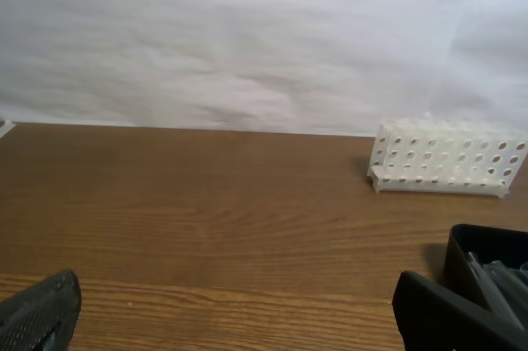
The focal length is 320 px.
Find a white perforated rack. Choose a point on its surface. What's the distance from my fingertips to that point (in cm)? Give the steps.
Where the fingertips would meet: pixel (236, 291), depth ~ 9.7 cm
White perforated rack: pixel (435, 156), depth ~ 43.3 cm
Forward = object depth - fingertip depth = 43.3 - 9.7 = 33.6 cm
Right of the fingertips ~ 26.9 cm
Down from the fingertips ~ -5.8 cm
Straight-line distance = sqrt(forward**2 + right**2 + down**2) = sqrt(33.6**2 + 26.9**2 + (-5.8)**2) = 43.4 cm
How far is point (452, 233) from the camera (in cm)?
31.9
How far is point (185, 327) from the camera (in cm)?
27.6
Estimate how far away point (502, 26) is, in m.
0.513
